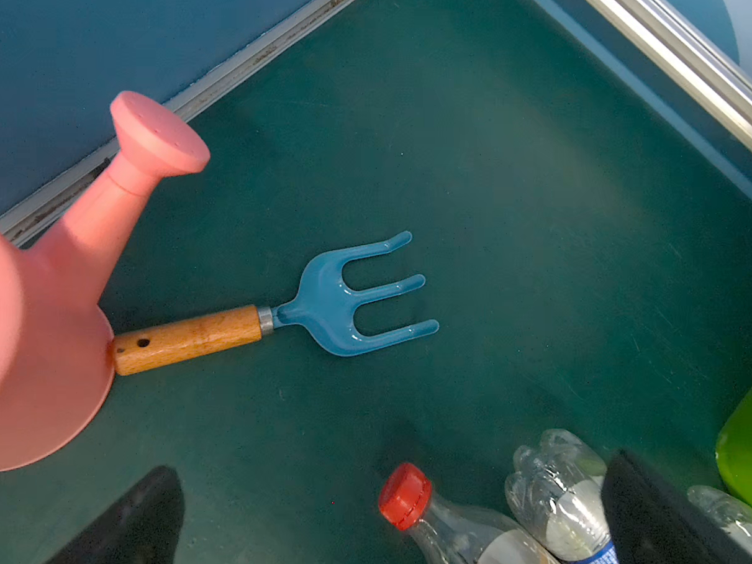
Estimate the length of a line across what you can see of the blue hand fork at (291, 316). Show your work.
Real size ~ 19.8 cm
Edge pixels: (115, 365), (425, 280)
Apparent size = sqrt((425 - 115)**2 + (365 - 280)**2) = 321 px
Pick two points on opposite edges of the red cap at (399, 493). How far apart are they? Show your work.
Real size ~ 2.4 cm
Edge pixels: (385, 484), (424, 509)
Apparent size = sqrt((424 - 385)**2 + (509 - 484)**2) = 46 px
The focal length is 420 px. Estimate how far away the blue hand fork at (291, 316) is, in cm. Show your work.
Distance = focal length * real size / apparent size = 420 * 19.8 / 321 = 25.9 cm
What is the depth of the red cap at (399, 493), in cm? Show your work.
Distance = focal length * real size / apparent size = 420 * 2.4 / 46 = 21.9 cm
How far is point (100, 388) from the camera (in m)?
0.229
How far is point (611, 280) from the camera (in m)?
0.369
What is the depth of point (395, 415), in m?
0.280
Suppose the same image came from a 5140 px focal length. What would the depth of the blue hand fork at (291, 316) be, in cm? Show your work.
Distance = focal length * real size / apparent size = 5140 * 19.8 / 321 = 317.0 cm
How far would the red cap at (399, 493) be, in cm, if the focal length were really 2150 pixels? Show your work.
Distance = focal length * real size / apparent size = 2150 * 2.4 / 46 = 112.2 cm
